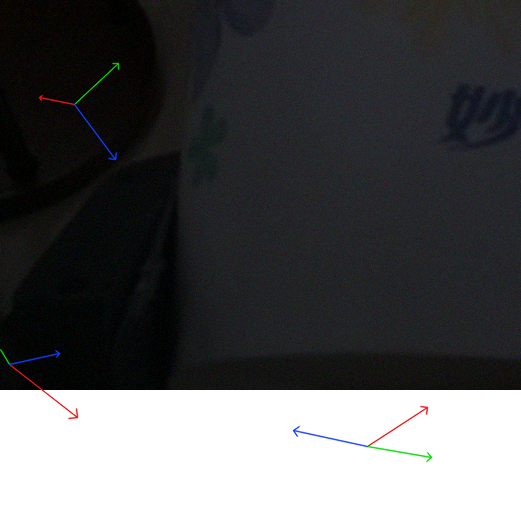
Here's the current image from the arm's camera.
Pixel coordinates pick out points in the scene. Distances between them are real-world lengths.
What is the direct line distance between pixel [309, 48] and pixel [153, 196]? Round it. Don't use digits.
three centimetres
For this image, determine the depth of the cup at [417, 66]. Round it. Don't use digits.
six centimetres
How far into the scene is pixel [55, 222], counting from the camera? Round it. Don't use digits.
twenty-three centimetres
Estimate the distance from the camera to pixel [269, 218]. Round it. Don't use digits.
seven centimetres
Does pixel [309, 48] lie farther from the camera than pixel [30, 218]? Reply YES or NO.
NO
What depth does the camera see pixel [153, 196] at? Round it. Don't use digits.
eight centimetres
